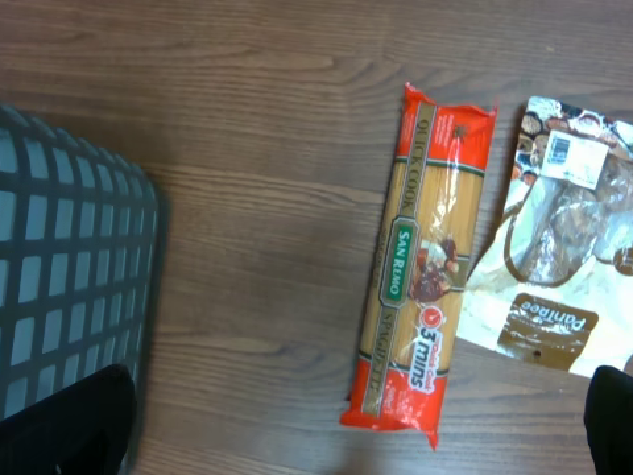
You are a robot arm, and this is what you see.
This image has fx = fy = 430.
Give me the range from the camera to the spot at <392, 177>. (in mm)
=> ~389 millimetres
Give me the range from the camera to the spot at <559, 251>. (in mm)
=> ~350 millimetres
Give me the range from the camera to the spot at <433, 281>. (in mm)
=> ~361 millimetres
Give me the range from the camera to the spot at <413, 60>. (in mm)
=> ~398 millimetres
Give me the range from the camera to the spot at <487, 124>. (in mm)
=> ~356 millimetres
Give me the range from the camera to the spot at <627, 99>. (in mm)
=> ~363 millimetres
